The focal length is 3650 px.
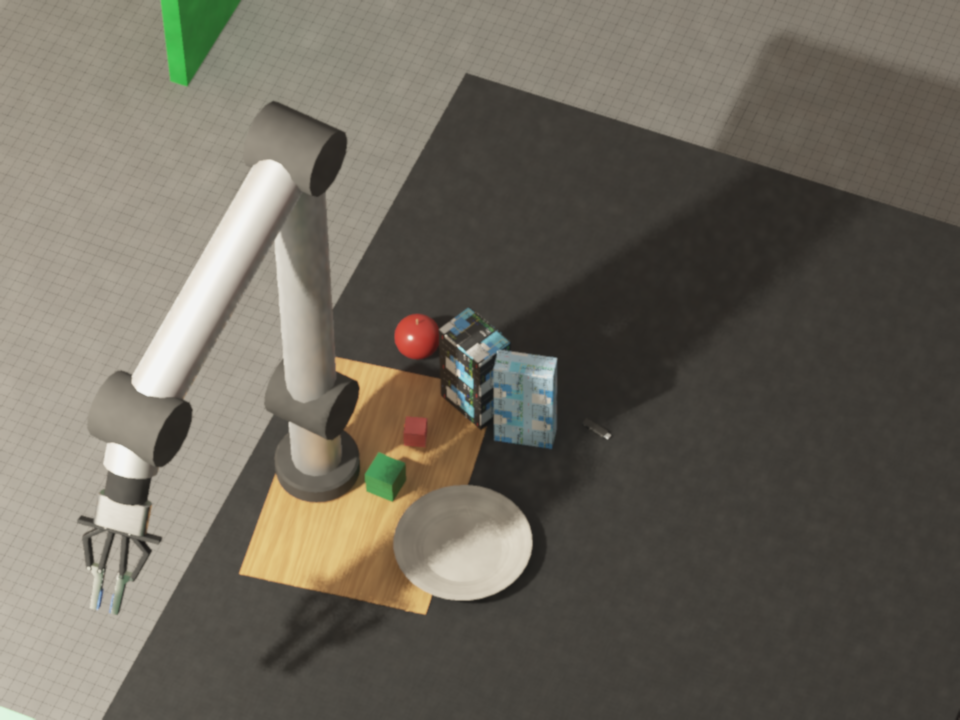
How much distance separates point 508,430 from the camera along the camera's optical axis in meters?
5.407

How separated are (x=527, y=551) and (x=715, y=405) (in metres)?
0.397

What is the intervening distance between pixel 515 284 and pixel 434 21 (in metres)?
1.350

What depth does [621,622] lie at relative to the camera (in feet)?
17.191

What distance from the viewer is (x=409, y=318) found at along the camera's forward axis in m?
5.499

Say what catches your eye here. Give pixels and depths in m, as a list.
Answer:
- box [525, 399]: 5.337 m

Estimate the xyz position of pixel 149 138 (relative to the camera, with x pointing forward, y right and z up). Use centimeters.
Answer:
(668.4, -60.6, 40.6)

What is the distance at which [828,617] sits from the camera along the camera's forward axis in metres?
5.241

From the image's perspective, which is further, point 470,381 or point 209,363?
point 209,363

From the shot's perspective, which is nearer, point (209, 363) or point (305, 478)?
point (305, 478)

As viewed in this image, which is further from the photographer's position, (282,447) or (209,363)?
(209,363)

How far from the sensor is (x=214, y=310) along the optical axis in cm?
478.3

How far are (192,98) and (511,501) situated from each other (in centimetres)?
166.5

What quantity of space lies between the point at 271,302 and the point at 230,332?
9.6 cm

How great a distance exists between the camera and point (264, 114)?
480.0cm

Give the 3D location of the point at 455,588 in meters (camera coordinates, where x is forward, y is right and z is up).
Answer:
(5.263, -0.035, -0.330)

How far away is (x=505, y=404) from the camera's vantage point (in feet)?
17.574

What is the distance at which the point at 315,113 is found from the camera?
6716mm
